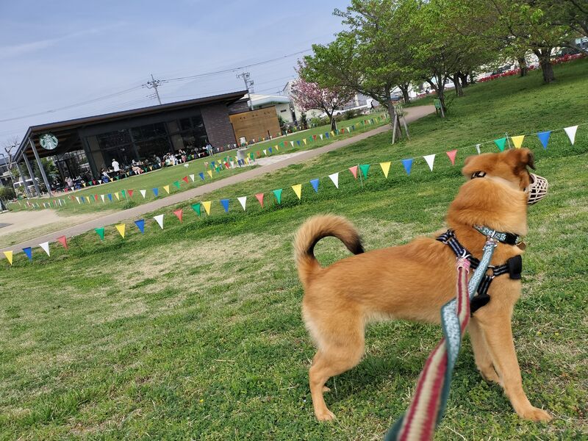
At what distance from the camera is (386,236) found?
643 cm

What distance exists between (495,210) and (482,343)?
95cm

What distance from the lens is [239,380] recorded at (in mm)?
3213

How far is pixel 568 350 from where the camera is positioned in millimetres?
2686

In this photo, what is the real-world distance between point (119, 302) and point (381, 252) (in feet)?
17.7

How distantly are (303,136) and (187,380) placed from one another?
130ft

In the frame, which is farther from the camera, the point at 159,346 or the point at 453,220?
the point at 159,346

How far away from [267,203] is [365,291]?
920cm

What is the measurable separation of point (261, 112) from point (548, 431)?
5580 cm

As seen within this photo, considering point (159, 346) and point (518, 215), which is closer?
point (518, 215)

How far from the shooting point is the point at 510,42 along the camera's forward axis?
12.9m

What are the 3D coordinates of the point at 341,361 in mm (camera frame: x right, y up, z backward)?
(309, -916, -2463)

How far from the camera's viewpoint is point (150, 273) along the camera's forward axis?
799cm

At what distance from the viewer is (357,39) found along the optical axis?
1984 cm

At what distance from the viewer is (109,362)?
4.03 meters

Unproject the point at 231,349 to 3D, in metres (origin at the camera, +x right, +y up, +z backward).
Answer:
(-0.62, -1.29, -3.79)

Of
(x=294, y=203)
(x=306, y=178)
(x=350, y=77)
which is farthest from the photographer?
(x=350, y=77)

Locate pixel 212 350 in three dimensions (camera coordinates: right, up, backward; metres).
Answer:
(-0.82, -1.32, -3.84)

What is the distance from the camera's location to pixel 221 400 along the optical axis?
3.01 m

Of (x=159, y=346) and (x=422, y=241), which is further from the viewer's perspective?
(x=159, y=346)

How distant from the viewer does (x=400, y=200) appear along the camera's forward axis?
8.58 m

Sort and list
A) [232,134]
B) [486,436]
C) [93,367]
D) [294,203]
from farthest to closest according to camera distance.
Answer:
[232,134], [294,203], [93,367], [486,436]

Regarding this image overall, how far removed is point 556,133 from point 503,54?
5135mm
